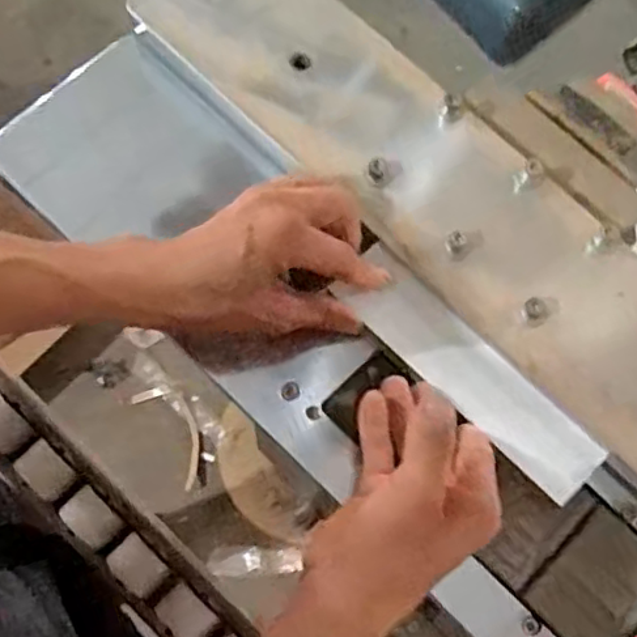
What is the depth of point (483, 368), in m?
0.447
